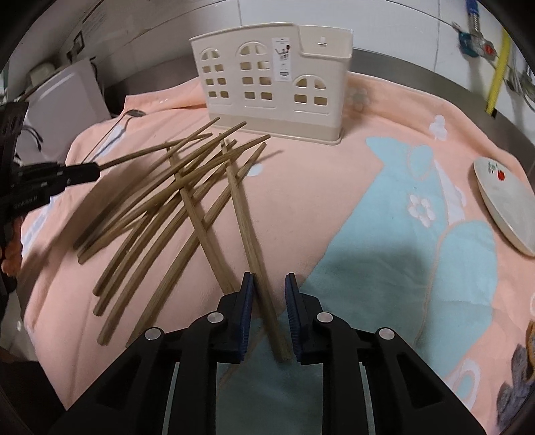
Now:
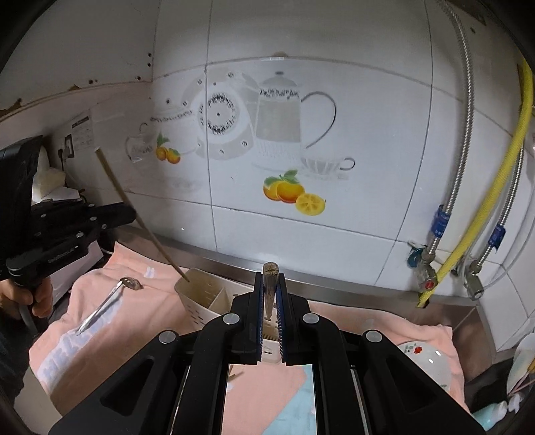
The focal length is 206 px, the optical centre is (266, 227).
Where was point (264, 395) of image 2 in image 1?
[322, 178]
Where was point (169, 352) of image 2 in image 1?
on the gripper
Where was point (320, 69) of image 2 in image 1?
out of view
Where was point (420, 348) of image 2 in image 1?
[502, 174]
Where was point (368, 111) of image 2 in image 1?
out of view
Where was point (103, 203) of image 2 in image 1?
[115, 67]
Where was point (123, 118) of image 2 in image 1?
out of view
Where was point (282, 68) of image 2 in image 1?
out of view
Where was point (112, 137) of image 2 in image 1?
out of view
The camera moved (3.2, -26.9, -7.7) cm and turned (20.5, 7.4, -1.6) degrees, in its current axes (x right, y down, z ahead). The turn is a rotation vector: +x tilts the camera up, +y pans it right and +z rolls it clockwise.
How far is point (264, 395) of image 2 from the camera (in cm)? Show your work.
In image 1: (322, 178)
Lens distortion: too large to triangulate
Depth ≈ 27.3 cm
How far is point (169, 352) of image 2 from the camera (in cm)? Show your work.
In image 1: it moves with the camera, so can't triangulate
Depth ≈ 5.7 cm
